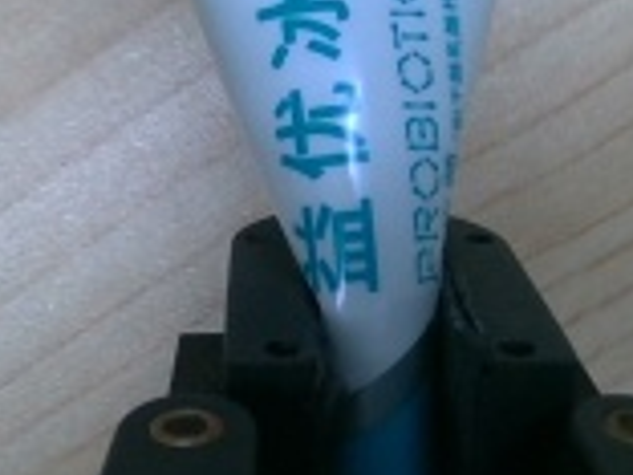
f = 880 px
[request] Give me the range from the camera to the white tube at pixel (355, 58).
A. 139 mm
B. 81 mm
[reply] B. 81 mm
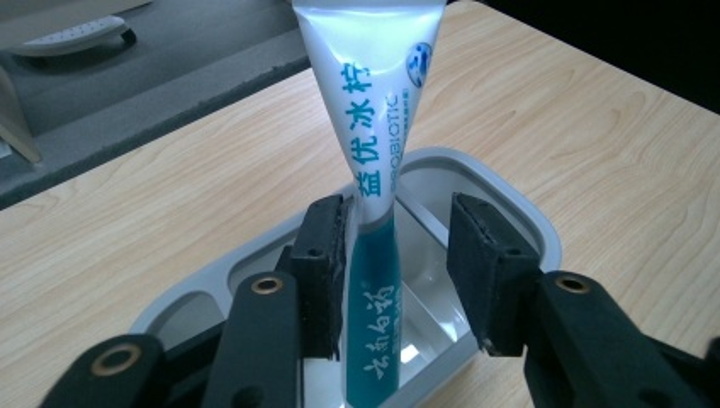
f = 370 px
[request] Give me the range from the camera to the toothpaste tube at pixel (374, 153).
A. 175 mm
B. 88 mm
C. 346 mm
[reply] B. 88 mm
